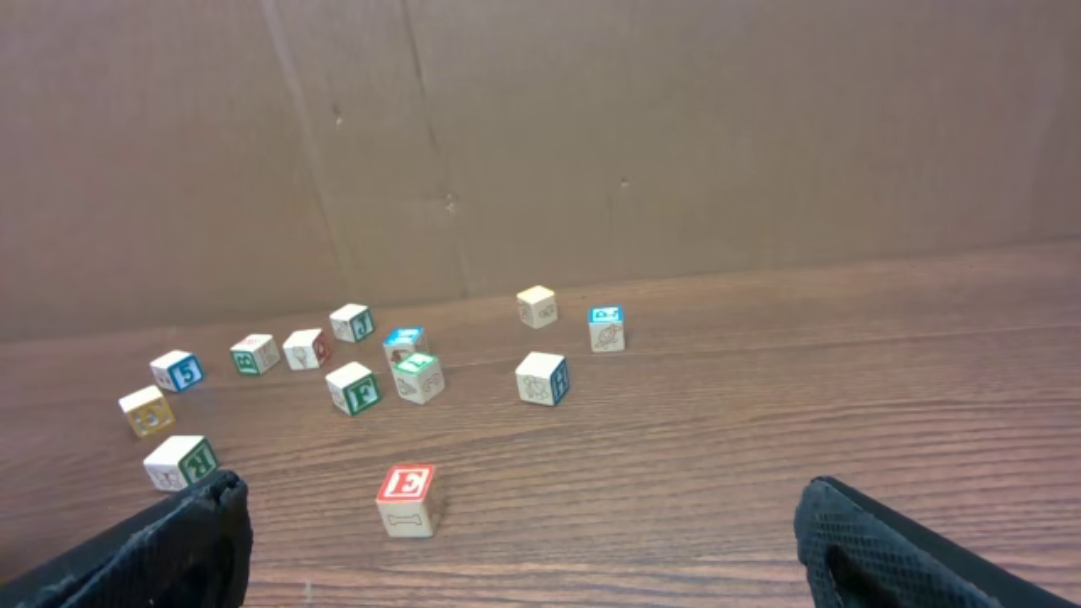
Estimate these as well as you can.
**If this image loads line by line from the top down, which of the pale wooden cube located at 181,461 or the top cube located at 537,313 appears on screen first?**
the top cube

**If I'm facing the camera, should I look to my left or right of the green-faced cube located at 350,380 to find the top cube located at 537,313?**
left

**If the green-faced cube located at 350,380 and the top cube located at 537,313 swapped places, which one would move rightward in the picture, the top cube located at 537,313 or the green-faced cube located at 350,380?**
the green-faced cube

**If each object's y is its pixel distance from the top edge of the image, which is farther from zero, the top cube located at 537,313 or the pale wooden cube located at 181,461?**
the pale wooden cube

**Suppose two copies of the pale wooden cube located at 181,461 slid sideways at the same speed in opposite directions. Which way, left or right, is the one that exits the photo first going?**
left

